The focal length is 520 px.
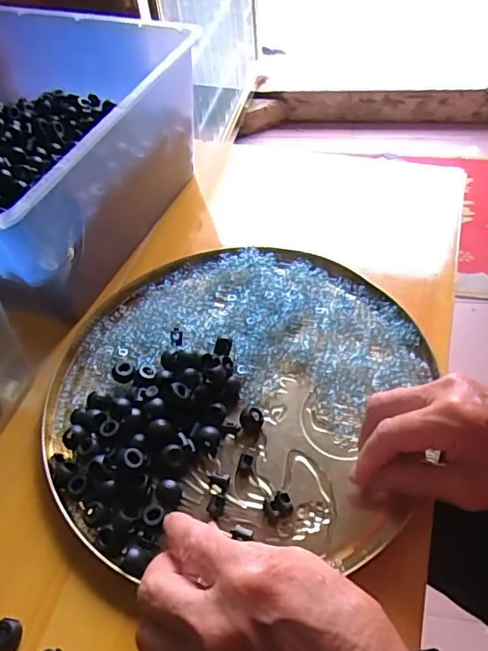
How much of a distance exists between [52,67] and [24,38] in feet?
0.14

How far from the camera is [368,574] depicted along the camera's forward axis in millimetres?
309

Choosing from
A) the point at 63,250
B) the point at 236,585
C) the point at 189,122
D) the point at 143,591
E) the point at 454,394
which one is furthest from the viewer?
the point at 189,122

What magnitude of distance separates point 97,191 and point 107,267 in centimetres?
7.8

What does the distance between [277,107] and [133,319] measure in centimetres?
123.1

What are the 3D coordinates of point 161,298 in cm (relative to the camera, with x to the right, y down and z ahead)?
(-7.4, -2.4, 46.4)

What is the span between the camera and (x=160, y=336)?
0.43m

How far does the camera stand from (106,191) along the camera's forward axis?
44.4cm

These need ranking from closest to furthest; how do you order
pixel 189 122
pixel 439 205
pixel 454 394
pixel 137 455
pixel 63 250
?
pixel 454 394 < pixel 137 455 < pixel 63 250 < pixel 189 122 < pixel 439 205

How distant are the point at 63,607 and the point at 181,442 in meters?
0.12

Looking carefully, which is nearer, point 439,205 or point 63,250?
point 63,250

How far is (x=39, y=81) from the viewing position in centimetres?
66.7

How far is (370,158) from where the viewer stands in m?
1.45

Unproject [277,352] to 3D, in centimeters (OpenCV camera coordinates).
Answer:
(2.7, 2.2, 41.6)

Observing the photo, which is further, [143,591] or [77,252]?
[77,252]

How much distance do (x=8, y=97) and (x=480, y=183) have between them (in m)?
1.10

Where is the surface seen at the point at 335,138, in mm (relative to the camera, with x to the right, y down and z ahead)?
(259, -529, 1471)

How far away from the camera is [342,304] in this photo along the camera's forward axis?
442 millimetres

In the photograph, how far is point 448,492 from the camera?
0.30 m

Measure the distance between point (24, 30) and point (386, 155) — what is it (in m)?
1.06

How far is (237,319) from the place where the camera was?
1.416 ft

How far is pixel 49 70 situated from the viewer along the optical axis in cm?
64.3
